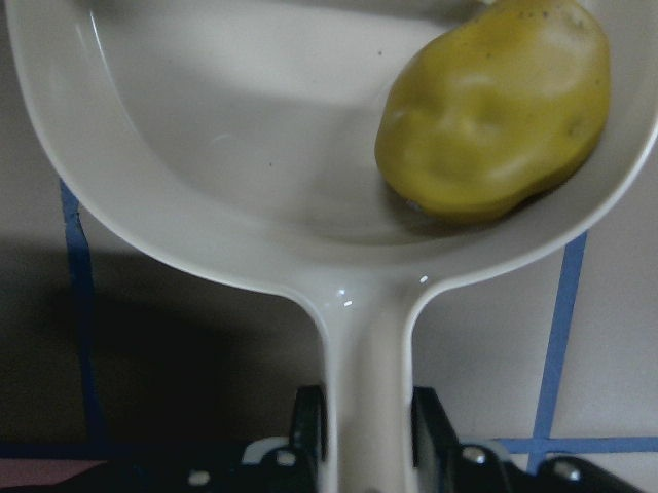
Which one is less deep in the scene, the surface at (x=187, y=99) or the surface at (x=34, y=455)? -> The surface at (x=187, y=99)
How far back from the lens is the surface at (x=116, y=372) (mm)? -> 241 millimeters
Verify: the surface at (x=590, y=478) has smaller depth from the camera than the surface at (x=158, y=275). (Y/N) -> Y
